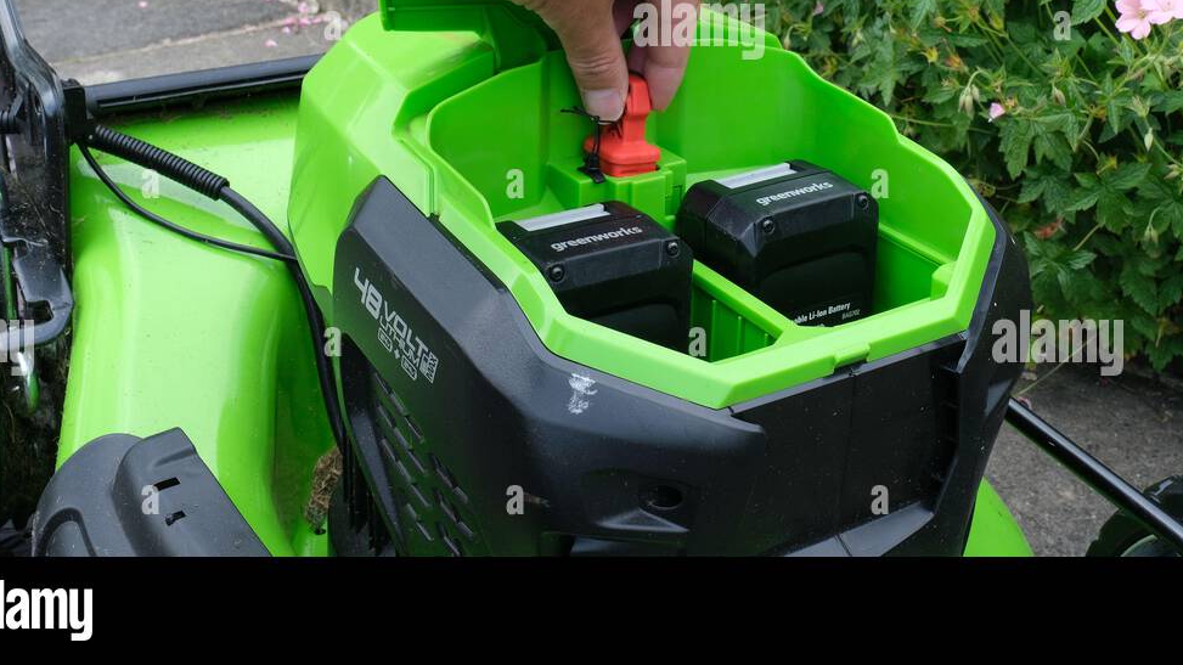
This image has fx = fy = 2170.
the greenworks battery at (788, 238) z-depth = 100 cm
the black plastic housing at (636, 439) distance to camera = 86 cm
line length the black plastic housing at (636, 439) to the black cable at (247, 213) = 37 cm
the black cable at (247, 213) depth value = 116 cm
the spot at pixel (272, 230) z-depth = 115 cm
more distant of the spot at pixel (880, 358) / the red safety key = the red safety key
